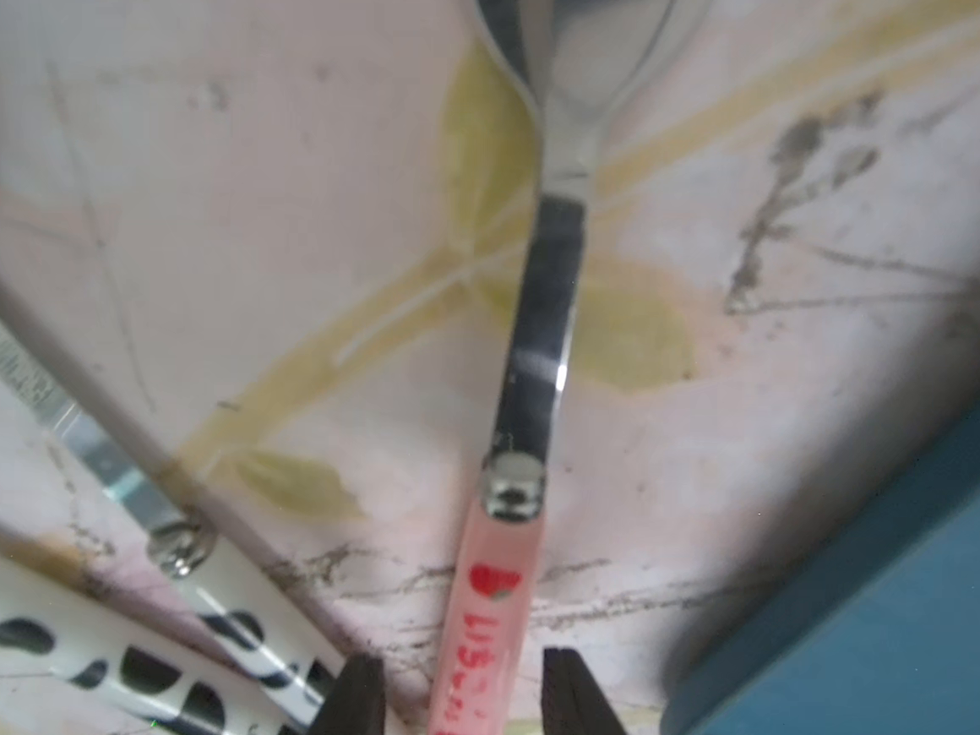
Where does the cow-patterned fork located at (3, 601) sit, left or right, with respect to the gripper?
left

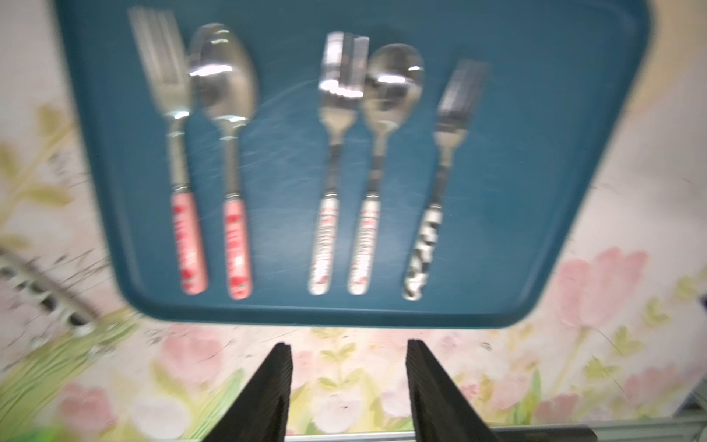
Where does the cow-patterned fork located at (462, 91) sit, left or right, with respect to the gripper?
right

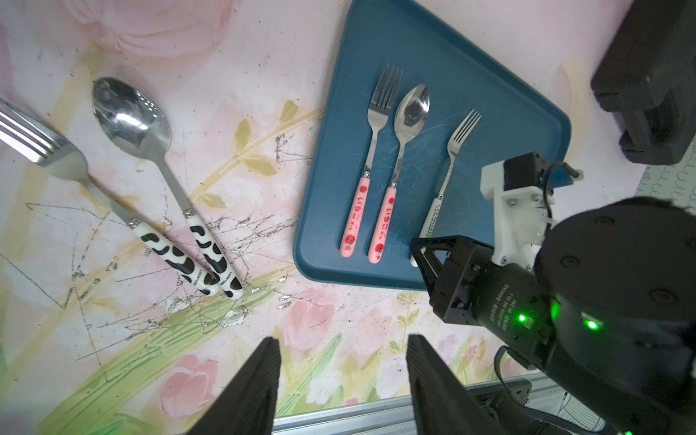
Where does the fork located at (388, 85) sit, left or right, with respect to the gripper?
right

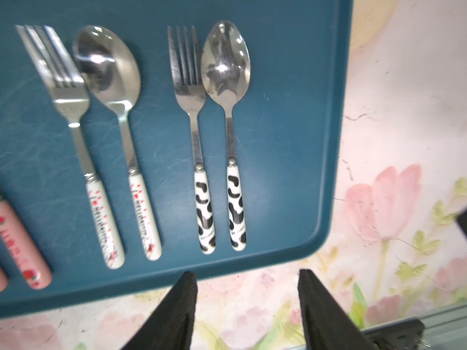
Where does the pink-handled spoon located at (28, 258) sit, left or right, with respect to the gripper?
left

